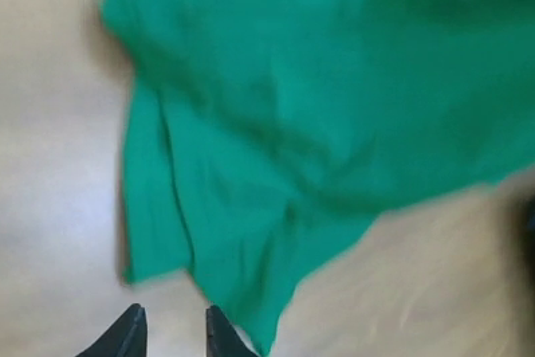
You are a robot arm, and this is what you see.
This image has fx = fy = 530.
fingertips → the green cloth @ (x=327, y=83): 26.8 cm
